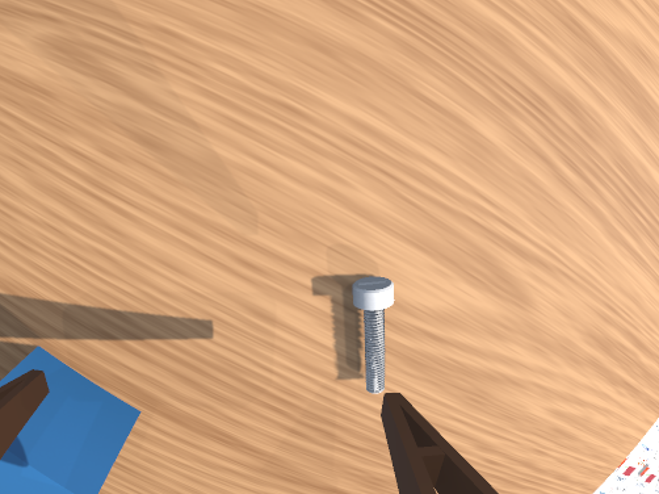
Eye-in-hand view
- Is the bolt seen at 373,301 in excess of 5.5 in from the lens? Format: JSON
- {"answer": false}
- I'd like the distance from the camera to the block seen at 58,453. (Unit: inches) Format: JSON
- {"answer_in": 3.4}
- Please compute the straight-line distance between the bolt seen at 373,301 and the block seen at 58,453. (Unit: inches) Format: JSON
- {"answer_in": 4.0}
